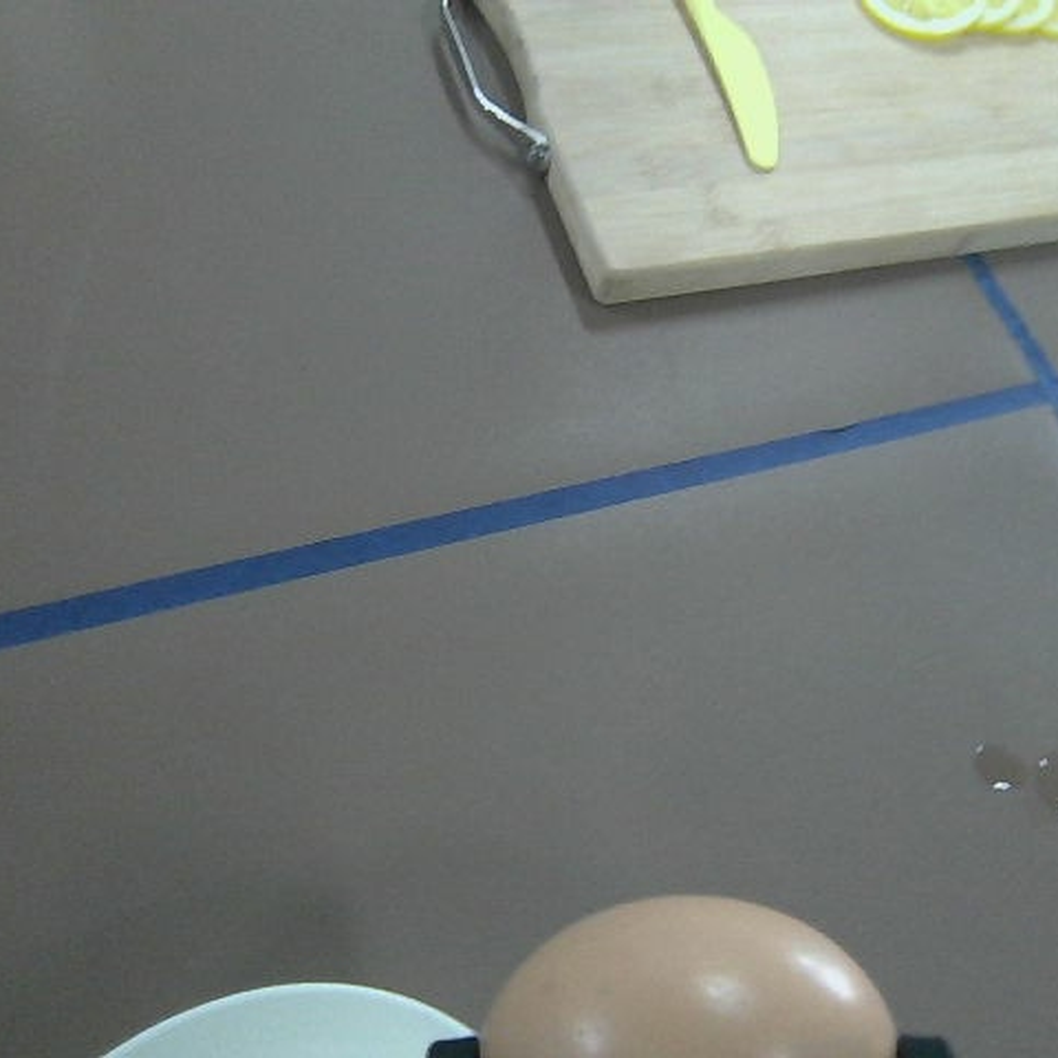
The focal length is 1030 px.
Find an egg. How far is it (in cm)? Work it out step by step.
Position in the image: (666, 975)
Opposite edges: (512, 977), (867, 977)
Size in the image = 867 − 512 = 355 px
Physical size ≈ 5.4 cm
Distance = focal length × physical size / size in the image = 1030 × 5.4 / 355 = 15.7 cm
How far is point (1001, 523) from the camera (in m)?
0.36
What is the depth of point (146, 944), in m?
0.24
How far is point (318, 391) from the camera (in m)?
0.32
